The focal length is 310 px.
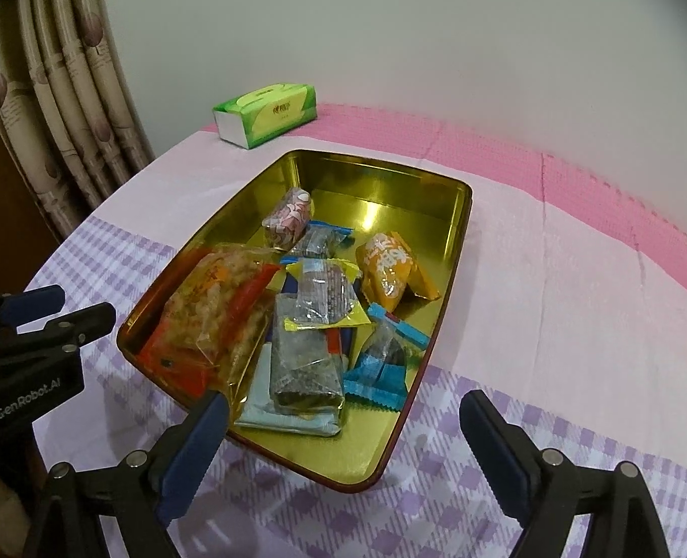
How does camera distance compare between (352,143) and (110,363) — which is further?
(352,143)

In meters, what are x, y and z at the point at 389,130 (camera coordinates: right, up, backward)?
(0.065, 0.217, -0.413)

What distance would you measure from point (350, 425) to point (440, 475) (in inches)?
2.39

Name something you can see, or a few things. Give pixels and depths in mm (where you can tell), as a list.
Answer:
- gold tin tray [450,248]
- blue-wrapped sweet [382,363]: 164 mm
- orange packet [392,268]: 197 mm
- dark bar [304,363]: 148 mm

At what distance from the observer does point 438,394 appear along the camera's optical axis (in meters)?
0.174

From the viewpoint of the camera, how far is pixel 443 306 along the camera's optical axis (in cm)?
15.7

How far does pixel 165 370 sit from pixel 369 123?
1.405 ft

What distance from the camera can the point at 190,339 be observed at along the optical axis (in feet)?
0.497

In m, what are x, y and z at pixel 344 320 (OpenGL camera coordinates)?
(0.000, -0.019, -0.145)

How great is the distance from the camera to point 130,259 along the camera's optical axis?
27.2 cm

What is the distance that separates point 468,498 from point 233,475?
0.136 metres

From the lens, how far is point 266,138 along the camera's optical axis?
410 millimetres

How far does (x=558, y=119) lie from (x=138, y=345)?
54.7 cm

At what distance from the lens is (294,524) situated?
0.414 ft

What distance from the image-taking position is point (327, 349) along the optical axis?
0.153 m

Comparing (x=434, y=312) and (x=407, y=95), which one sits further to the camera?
(x=407, y=95)

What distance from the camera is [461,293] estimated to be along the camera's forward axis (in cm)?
22.3

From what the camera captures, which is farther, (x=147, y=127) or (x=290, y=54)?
(x=147, y=127)
